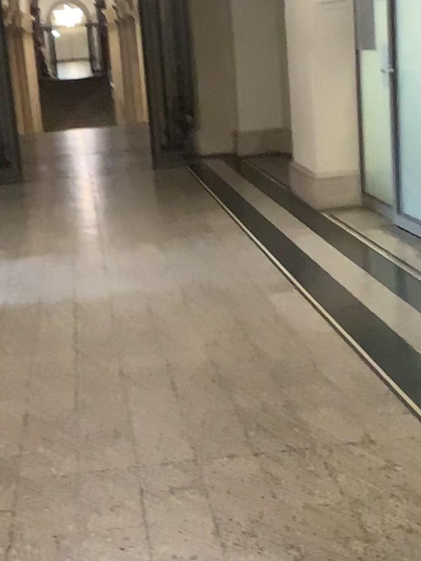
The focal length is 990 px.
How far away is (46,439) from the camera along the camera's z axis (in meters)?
3.60

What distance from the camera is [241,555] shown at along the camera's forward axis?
273 centimetres

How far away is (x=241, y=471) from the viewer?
3236 mm

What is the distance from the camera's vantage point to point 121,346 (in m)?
4.59

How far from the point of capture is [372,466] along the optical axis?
322 cm

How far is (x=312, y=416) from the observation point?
144 inches

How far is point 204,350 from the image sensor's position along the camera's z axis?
445 cm

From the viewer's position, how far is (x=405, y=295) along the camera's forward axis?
501cm

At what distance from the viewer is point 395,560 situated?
2674mm
